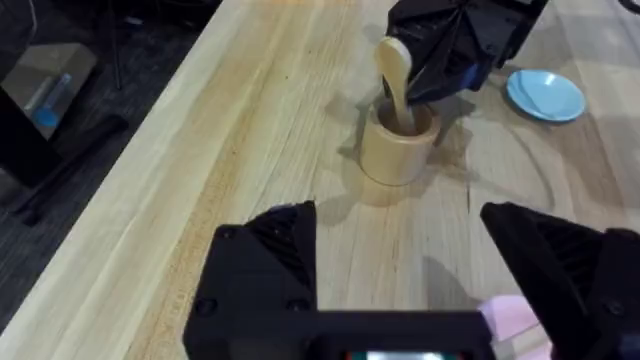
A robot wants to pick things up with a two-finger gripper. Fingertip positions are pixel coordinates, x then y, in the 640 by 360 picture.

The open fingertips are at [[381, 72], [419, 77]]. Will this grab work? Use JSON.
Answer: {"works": false, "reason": "finger_hits_object"}

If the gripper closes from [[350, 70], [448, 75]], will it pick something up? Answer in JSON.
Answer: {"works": true}

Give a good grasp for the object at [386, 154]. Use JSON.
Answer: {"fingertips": [[360, 64], [424, 80]]}

